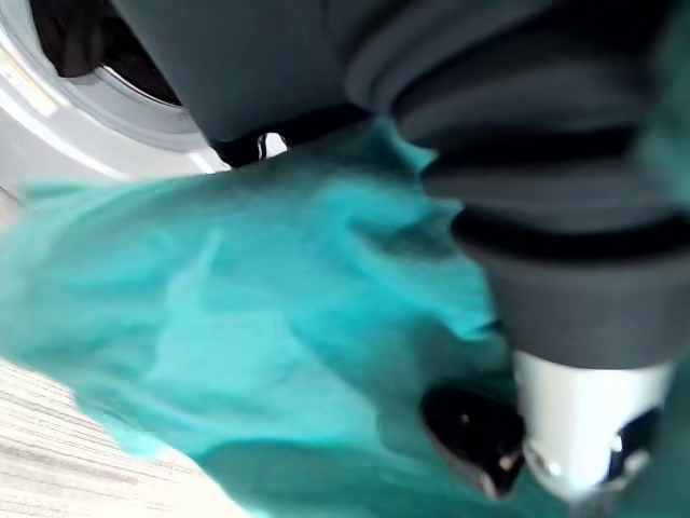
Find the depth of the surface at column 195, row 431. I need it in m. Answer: around 0.147 metres
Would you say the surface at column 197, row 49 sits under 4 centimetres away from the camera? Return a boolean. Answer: false
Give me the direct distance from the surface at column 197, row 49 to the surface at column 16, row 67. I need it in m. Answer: around 0.523 metres
